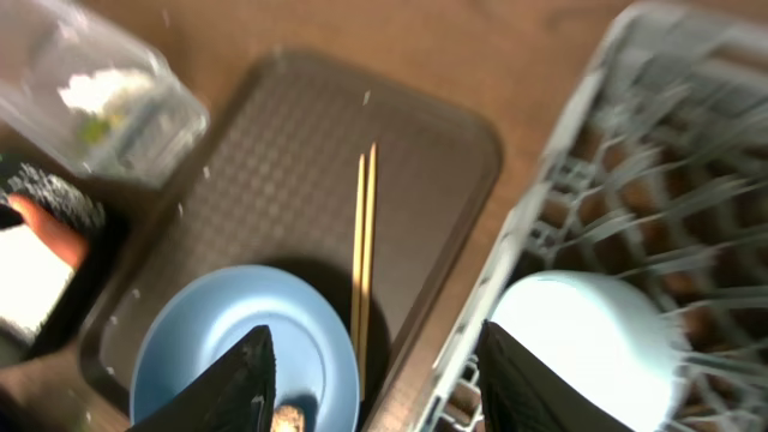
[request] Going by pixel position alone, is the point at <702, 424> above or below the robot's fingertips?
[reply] below
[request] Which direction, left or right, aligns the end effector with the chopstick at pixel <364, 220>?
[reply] left
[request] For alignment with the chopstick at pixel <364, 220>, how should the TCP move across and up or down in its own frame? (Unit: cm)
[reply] 1.8 cm to the left, 9.5 cm down
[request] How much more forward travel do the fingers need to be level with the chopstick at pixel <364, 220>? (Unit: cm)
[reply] 27.6 cm
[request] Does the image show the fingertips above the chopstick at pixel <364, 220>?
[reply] no
